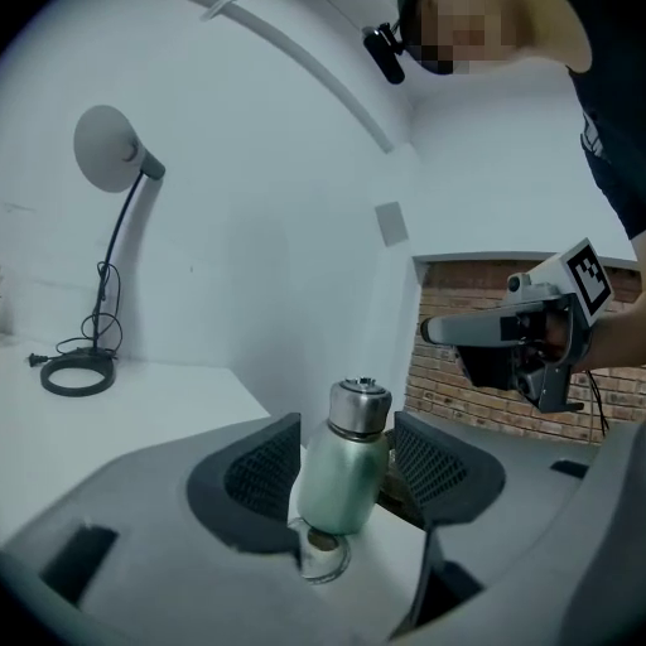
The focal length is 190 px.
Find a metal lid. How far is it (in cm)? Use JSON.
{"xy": [358, 405], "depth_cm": 13.8}
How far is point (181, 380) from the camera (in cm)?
32.1
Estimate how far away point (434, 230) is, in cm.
84.4
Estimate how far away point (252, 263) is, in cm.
52.3
